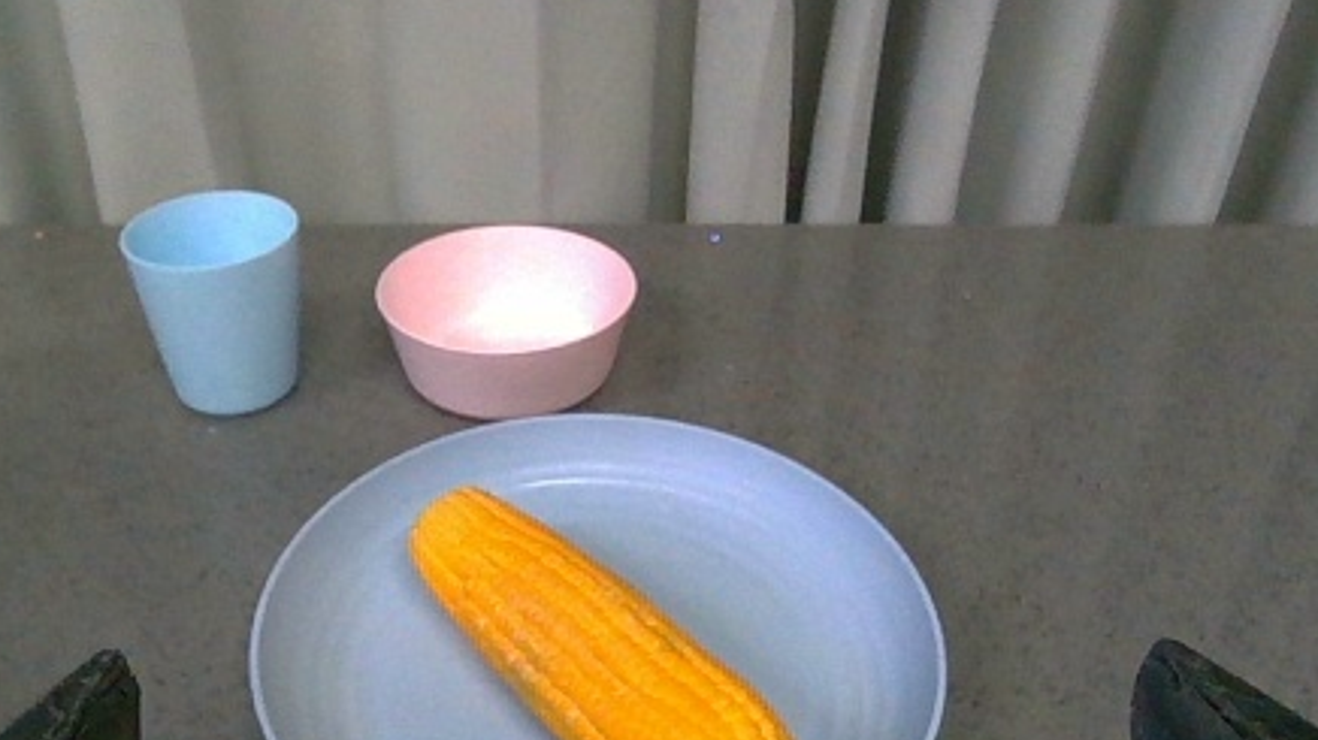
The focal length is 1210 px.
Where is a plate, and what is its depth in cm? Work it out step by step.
Position in the image: (394, 729)
Edges: (252, 670), (944, 670)
Apparent size = 944 − 252 = 692 px
Actual size ≈ 21.7 cm
Depth = focal length × actual size ÷ apparent size = 1210 × 21.7 ÷ 692 = 37.9 cm
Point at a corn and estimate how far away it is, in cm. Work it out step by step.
Position in the image: (642, 705)
Edges: (543, 719), (654, 608)
Apparent size = √((654 − 543)² + (719 − 608)²) = 157 px
Actual size ≈ 4.7 cm
Depth = focal length × actual size ÷ apparent size = 1210 × 4.7 ÷ 157 = 36.2 cm
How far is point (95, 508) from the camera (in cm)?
49.1
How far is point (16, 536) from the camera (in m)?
0.477
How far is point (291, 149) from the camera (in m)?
0.711
